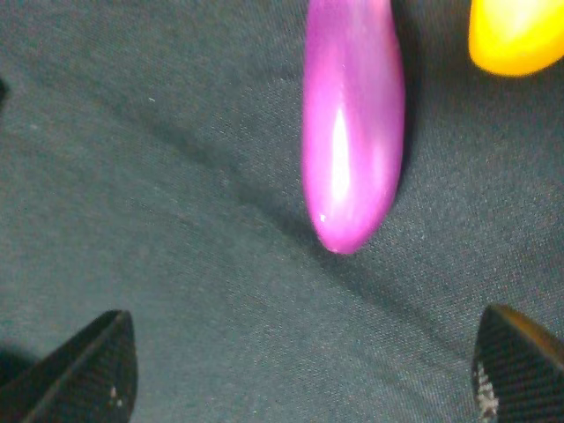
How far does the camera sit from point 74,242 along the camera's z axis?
0.294 m

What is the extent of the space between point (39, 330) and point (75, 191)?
8.1cm

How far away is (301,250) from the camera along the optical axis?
0.288m

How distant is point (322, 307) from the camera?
291 mm

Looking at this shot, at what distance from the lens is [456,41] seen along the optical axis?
10.70 inches

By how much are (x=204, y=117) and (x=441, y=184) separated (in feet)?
0.422

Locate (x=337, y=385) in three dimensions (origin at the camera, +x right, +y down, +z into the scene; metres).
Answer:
(0.031, 0.097, 0.295)

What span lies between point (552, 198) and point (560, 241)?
23 mm

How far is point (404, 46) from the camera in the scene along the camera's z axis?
10.77 inches

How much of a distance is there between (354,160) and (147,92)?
0.116 metres

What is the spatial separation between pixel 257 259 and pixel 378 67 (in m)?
0.118

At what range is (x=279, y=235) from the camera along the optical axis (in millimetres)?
288

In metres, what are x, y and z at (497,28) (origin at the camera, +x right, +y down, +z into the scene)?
(0.089, -0.074, 0.223)

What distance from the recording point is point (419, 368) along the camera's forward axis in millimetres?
292

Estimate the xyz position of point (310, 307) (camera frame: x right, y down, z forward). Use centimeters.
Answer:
(1.6, 5.4, 29.1)

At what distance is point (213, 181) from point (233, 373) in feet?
0.349

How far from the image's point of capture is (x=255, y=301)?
0.960 ft

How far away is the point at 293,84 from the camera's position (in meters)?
0.274
